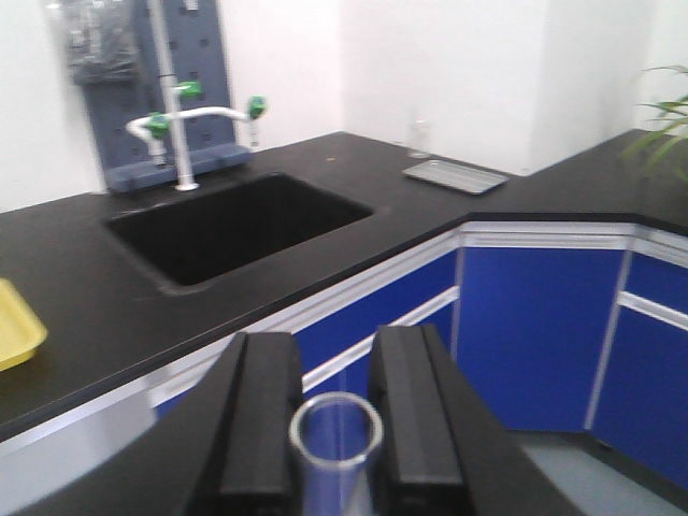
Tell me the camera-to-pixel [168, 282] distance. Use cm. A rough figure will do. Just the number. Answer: 95
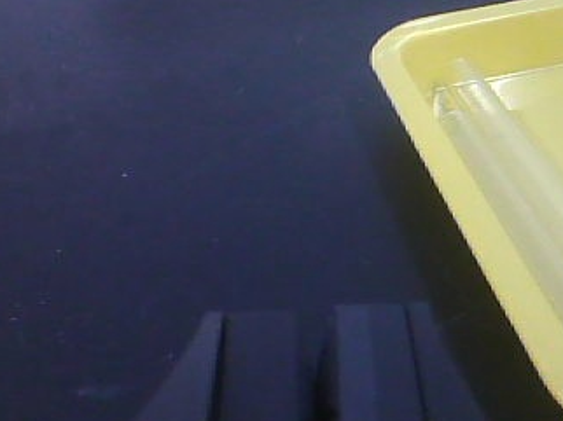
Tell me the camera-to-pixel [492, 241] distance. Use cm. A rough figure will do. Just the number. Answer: 30
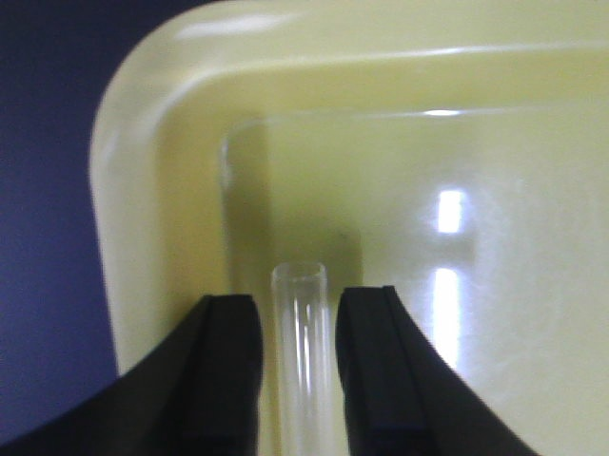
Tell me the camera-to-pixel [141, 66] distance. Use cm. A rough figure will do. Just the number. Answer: 11
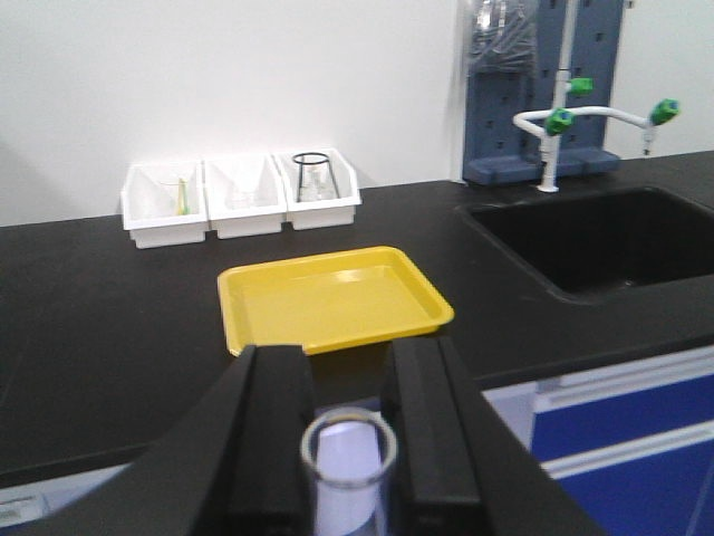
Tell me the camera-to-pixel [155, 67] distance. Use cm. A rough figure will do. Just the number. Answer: 118
